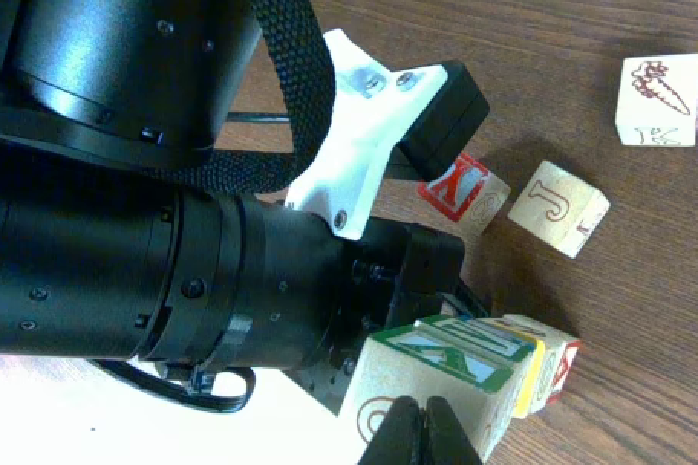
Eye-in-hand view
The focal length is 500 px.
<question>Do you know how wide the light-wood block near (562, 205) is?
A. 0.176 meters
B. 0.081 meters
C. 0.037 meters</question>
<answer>C</answer>
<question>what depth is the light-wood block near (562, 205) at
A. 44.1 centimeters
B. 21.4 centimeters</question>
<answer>B</answer>
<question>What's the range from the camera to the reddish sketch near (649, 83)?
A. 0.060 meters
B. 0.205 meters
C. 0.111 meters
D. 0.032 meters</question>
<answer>B</answer>
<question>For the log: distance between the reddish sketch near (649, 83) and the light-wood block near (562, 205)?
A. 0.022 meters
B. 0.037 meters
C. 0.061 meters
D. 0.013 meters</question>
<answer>C</answer>
